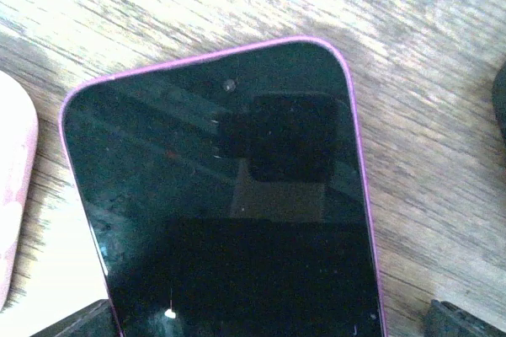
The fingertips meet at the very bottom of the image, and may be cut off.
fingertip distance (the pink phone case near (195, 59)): 73 mm
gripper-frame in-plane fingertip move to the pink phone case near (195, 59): left 19 mm and up 69 mm
